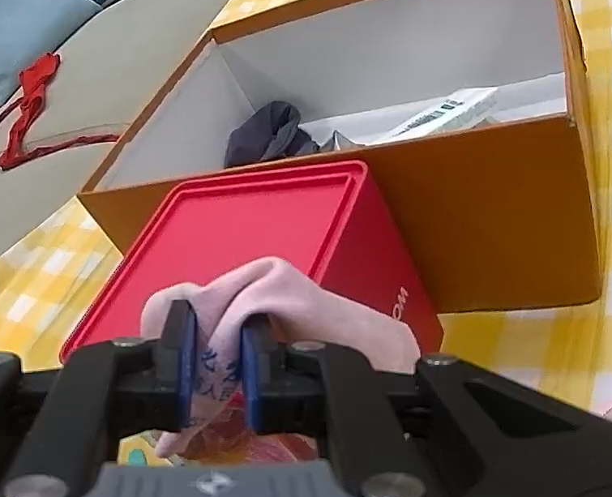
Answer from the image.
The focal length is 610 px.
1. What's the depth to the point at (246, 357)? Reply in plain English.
From the viewpoint of this photo, the point at (246, 357) is 11.9 cm away.
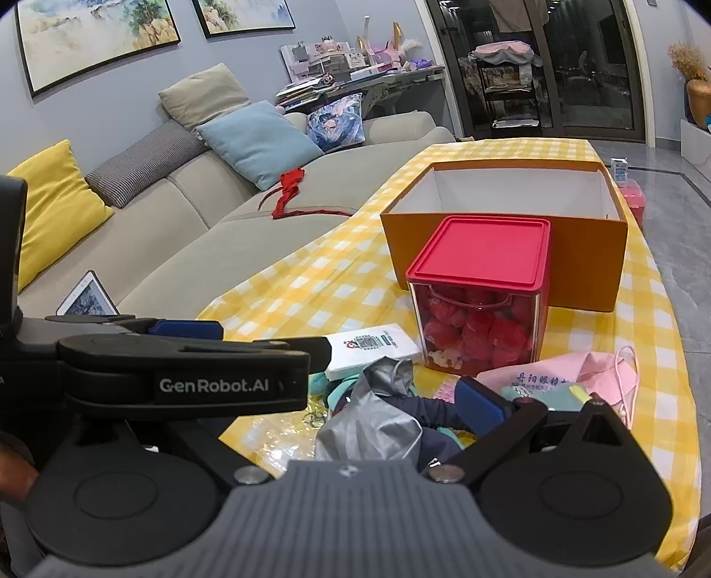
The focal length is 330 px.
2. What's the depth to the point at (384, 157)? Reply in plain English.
From the viewpoint of this photo, the point at (384, 157) is 110.0 cm away.
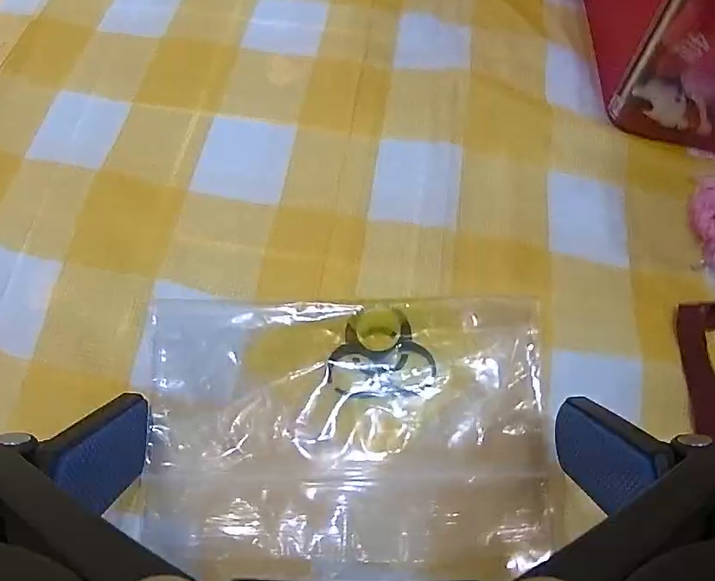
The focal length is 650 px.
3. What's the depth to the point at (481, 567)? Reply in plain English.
From the viewpoint of this photo, the point at (481, 567) is 13.7 cm away.
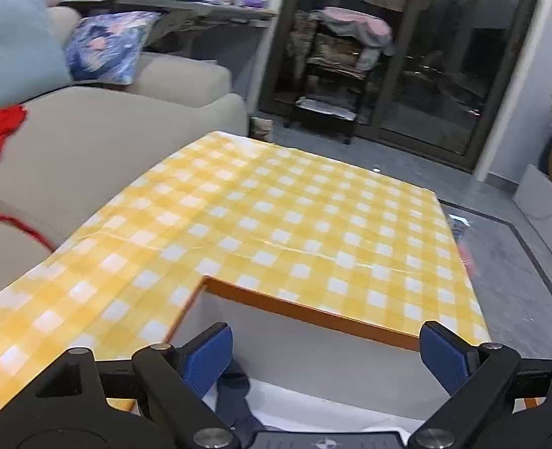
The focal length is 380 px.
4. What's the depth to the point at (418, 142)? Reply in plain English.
From the viewpoint of this photo, the point at (418, 142) is 246.6 cm away.
